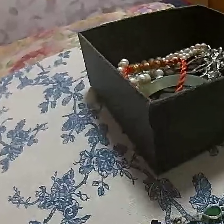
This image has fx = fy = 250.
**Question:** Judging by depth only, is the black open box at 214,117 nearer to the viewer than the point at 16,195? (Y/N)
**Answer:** Y

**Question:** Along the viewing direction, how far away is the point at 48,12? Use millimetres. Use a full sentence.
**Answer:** In this image, the depth of the point at 48,12 is roughly 1884mm.

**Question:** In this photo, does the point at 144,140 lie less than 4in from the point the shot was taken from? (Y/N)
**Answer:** N

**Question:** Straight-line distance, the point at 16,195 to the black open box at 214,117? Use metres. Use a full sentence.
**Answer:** The distance from the point at 16,195 to the black open box at 214,117 is 0.140m.

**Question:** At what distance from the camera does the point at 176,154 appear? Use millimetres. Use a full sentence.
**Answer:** The point at 176,154 has a depth from the camera of 142mm.

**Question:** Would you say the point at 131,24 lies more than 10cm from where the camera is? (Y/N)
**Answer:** Y

